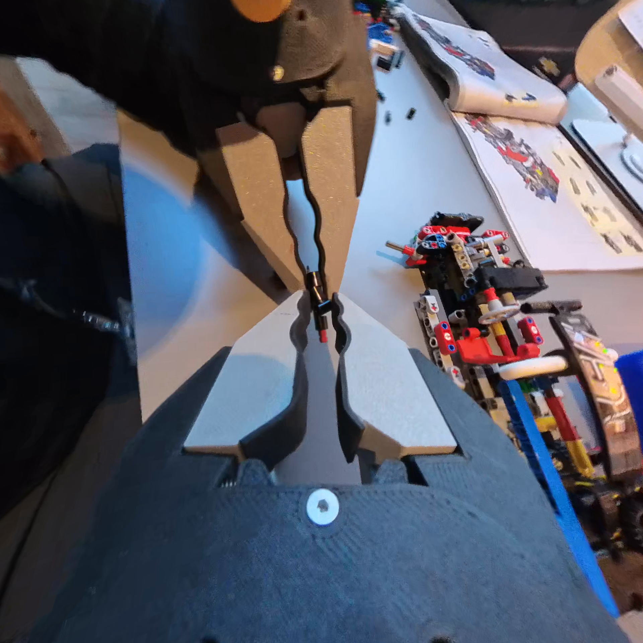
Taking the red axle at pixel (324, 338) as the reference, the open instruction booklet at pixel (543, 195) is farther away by 163 millimetres.
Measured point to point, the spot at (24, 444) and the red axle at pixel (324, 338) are 210 millimetres apart.
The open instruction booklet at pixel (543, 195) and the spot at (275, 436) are 418 millimetres apart.
